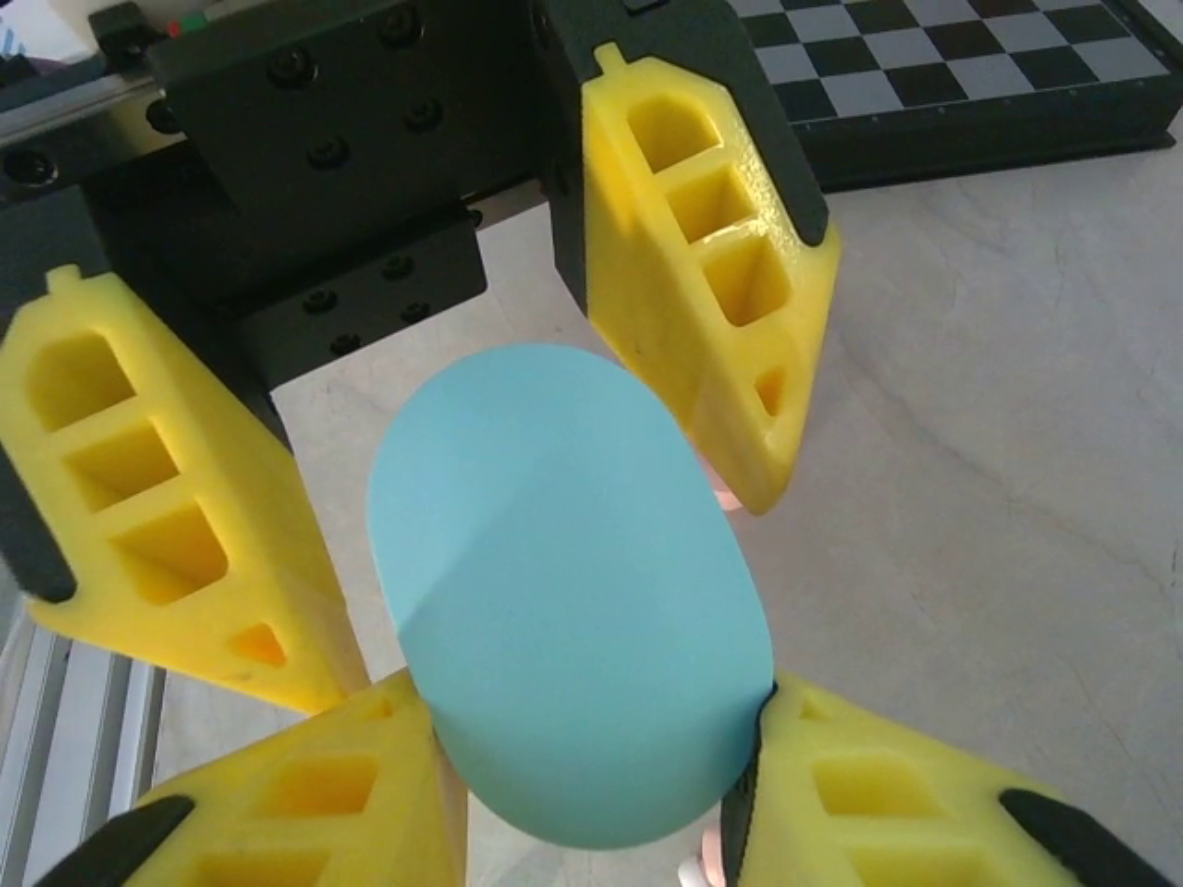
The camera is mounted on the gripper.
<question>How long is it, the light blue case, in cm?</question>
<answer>5.7 centimeters</answer>
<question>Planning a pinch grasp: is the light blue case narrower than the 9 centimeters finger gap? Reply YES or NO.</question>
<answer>YES</answer>
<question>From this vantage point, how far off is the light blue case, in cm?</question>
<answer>8.0 centimeters</answer>
